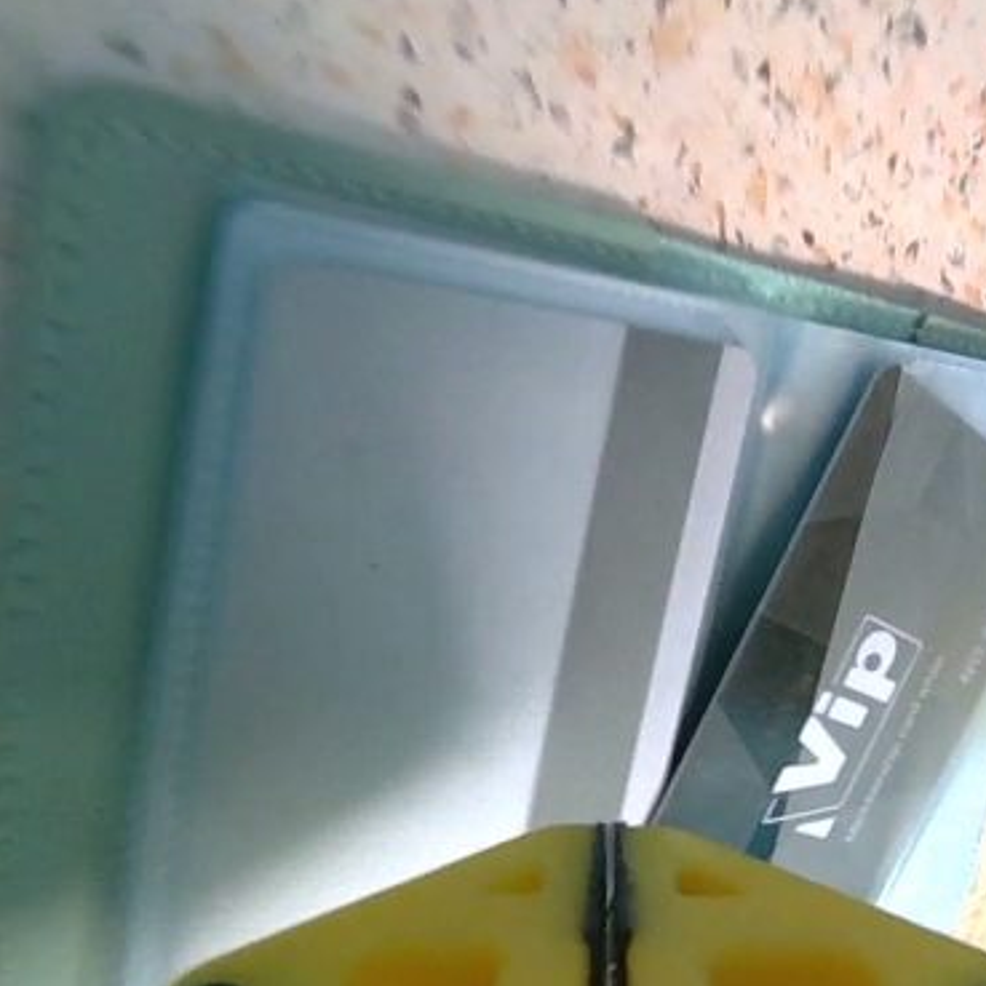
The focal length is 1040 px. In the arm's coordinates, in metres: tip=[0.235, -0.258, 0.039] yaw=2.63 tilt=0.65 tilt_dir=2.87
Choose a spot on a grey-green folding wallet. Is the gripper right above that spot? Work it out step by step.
Grey-green folding wallet: at (134, 167)
Going straight down, the gripper lands at: (464, 747)
Gap right in the picture: about -0.025 m
Gap up in the picture: about 0.061 m
Picture right, in the arm's axes = (cos(yaw), sin(yaw)) = (cos(2.63), sin(2.63)) = (-0.872, 0.490)
Picture up, in the arm's axes = (-sin(yaw), cos(yaw)) = (-0.490, -0.872)
Move = gap right * picture right + gap up * picture up = -0.025 * (-0.872, 0.490) + 0.061 * (-0.490, -0.872) = (-0.008, -0.065) m
Goal = tip + move = (0.235, -0.258) + (-0.008, -0.065) = (0.227, -0.323) m
Length of the move = sqrt((-0.008)^2 + (-0.065)^2) = 0.065 m
Lined up (within 0.02 m)? 0.065 >= 0.02, so no
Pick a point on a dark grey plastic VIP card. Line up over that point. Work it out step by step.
Dark grey plastic VIP card: at (837, 720)
Going straight down, the gripper lands at: (464, 747)
Gap right in the picture: about 0.049 m
Gap up in the picture: about -0.009 m (measured in the arm's xy plane; from this camera angle, the point appears above the landing spot)
Picture right, in the arm's axes = (cos(yaw), sin(yaw)) = (cos(2.63), sin(2.63)) = (-0.872, 0.490)
Picture up, in the arm's axes = (-sin(yaw), cos(yaw)) = (-0.490, -0.872)
Move = gap right * picture right + gap up * picture up = 0.049 * (-0.872, 0.490) + (-0.009) * (-0.490, -0.872) = (-0.038, 0.032) m
Goal = tip + move = (0.235, -0.258) + (-0.038, 0.032) = (0.197, -0.226) m
Length of the move = sqrt((-0.038)^2 + 0.032^2) = 0.050 m
Lined up before moving (within 0.02 m)? 0.050 >= 0.02, so no
